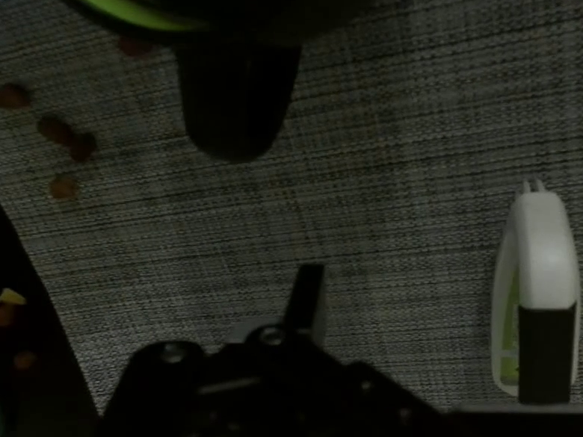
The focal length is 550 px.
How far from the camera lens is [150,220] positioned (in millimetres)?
299

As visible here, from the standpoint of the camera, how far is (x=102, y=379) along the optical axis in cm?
36.1

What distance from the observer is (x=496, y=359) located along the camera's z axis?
250 mm

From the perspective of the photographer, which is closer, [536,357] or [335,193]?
[536,357]

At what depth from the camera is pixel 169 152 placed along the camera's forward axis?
0.277 metres

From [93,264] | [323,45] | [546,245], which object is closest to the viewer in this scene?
[546,245]

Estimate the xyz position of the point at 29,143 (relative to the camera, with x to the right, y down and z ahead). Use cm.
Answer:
(-12.9, -3.8, 29.6)

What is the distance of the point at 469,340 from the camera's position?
0.926ft

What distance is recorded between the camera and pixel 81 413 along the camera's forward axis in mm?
386

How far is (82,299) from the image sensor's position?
1.110 ft

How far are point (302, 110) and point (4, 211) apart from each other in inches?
7.10

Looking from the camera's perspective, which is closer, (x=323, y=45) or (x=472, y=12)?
(x=472, y=12)

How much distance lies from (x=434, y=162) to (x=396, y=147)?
1.9 cm

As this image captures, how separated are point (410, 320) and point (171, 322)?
0.139m

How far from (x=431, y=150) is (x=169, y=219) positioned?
140 millimetres

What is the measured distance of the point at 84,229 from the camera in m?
0.313

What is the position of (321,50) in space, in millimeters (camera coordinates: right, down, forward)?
(13, -71, 233)

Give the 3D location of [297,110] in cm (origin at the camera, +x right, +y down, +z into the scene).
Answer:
(0.3, -4.8, 24.8)

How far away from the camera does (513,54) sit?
0.212 metres

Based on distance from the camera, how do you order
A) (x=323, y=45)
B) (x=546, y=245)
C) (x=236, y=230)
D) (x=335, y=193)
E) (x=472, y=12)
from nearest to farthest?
(x=546, y=245) < (x=472, y=12) < (x=323, y=45) < (x=335, y=193) < (x=236, y=230)

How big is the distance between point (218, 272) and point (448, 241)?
12.5cm

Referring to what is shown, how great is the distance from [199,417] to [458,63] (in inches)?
6.82
